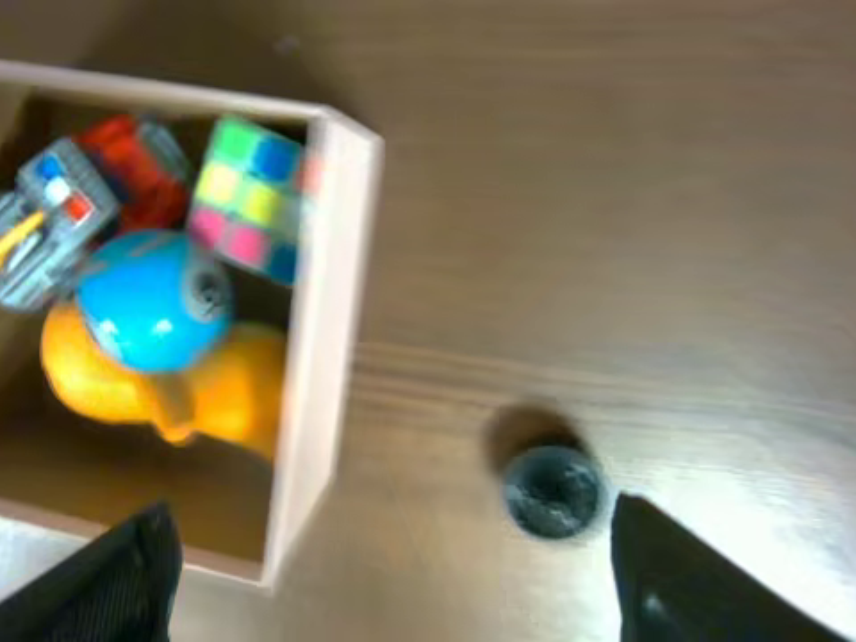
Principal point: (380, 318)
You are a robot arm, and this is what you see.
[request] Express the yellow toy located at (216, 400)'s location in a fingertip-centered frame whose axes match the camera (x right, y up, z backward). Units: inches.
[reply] [-2.8, 0.0, -6.3]
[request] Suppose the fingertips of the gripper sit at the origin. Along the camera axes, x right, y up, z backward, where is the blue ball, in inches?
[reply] [-3.5, 1.7, -5.3]
